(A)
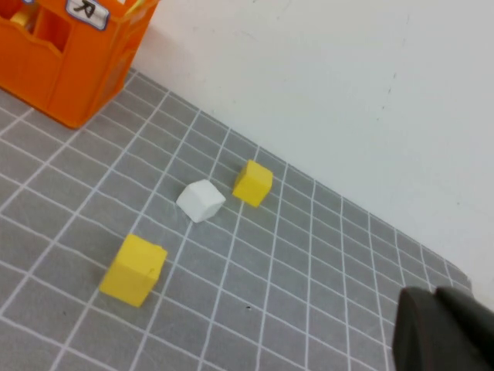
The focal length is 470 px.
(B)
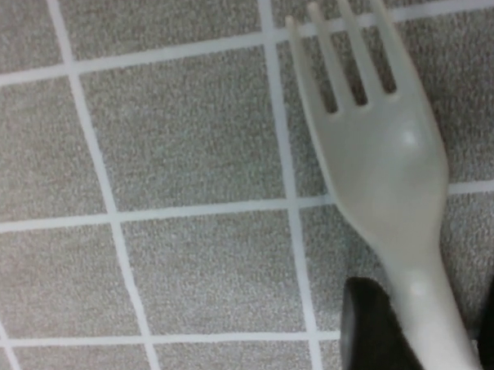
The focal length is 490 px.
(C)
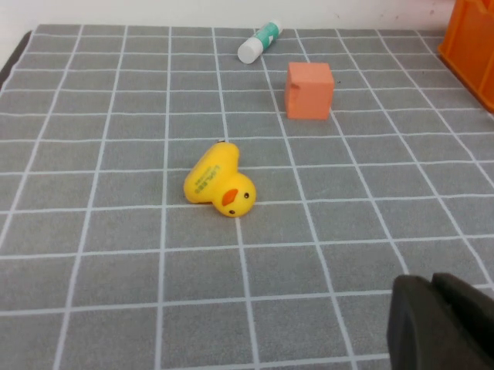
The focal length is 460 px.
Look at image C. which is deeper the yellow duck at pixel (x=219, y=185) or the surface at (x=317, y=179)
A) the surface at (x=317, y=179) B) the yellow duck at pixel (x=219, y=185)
A
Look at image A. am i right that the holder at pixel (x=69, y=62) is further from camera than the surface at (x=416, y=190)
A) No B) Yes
A
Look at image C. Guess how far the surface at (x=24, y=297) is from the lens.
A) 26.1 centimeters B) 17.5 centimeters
A
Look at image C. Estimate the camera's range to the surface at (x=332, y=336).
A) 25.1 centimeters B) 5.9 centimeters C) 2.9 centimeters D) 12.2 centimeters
A
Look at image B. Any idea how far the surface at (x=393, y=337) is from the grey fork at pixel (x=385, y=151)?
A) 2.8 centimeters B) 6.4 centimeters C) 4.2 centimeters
C
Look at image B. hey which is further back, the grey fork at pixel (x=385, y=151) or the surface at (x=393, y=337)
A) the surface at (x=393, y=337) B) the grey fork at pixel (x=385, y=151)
B
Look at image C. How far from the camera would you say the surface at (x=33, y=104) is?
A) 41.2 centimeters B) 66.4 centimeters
A
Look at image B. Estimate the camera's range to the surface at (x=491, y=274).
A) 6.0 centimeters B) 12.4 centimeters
B
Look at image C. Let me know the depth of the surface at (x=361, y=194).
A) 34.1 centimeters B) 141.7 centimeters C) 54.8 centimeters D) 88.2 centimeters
A
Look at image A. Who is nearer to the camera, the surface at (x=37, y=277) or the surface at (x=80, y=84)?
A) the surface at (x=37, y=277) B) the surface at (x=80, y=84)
A
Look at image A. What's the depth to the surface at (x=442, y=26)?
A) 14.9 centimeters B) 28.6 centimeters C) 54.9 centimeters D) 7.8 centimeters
C
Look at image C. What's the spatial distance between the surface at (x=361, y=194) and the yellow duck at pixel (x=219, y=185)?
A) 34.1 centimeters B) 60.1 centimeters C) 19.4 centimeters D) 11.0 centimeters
D
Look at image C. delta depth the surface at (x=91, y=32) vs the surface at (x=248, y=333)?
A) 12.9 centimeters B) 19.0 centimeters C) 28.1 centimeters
C
